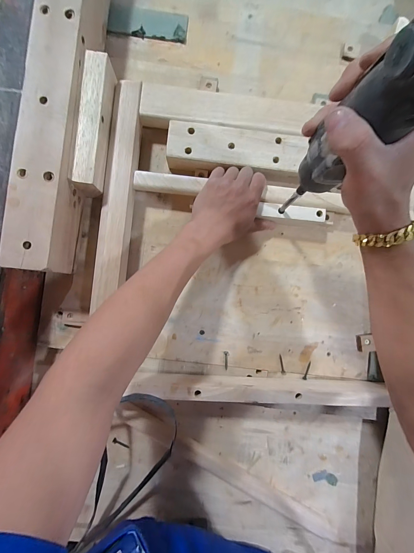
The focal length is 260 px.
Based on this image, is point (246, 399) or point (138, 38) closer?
point (246, 399)

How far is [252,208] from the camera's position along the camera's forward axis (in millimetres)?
355

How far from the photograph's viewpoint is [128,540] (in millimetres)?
186

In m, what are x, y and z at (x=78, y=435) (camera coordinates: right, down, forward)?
(-0.090, 0.112, 0.180)

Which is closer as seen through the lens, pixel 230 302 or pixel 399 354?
pixel 399 354

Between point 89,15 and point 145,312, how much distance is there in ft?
1.356

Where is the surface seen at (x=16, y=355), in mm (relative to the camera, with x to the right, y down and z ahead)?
(-266, 110, 358)

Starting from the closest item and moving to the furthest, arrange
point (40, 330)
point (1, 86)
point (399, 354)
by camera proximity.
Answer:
point (399, 354)
point (1, 86)
point (40, 330)

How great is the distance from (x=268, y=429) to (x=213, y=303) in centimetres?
22.7

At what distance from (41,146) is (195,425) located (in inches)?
17.87

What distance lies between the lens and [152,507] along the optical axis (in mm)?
408

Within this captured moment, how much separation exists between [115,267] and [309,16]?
0.523m

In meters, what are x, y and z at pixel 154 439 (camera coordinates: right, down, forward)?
(-0.083, 0.257, 0.404)

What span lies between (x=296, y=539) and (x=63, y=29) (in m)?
0.812

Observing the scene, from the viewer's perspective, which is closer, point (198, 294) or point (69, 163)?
point (69, 163)

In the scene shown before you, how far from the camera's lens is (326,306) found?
0.413 metres

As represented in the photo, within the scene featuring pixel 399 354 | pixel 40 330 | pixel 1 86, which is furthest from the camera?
pixel 40 330

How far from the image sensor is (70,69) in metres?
0.323

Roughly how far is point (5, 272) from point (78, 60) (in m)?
0.288

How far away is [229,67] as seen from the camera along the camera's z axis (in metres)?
0.423

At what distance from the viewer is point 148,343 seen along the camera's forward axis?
26.2cm

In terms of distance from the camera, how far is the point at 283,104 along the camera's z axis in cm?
37.7

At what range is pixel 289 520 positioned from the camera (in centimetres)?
40.6
